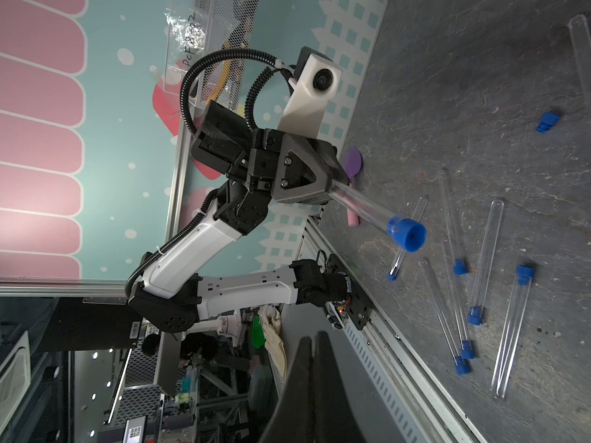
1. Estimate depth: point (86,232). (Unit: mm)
693 millimetres or so.
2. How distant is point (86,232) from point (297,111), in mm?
Estimated: 712 millimetres.
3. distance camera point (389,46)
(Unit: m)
Looks like 0.576 metres.
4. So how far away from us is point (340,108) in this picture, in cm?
Somewhere near 75.3 centimetres.
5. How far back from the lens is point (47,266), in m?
It's 0.696 metres away.
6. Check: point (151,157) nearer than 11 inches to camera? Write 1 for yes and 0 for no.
0
